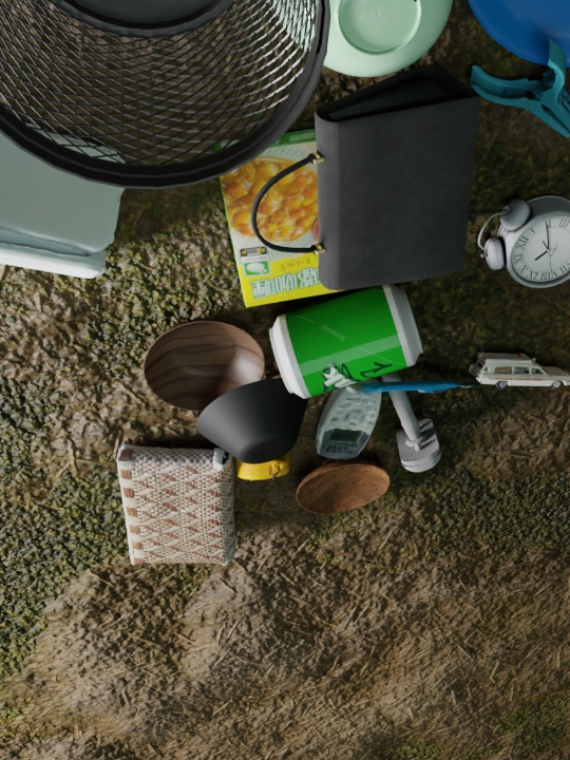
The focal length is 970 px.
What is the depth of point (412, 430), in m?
1.056
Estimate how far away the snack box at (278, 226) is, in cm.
90.3
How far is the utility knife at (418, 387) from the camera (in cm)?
105.3
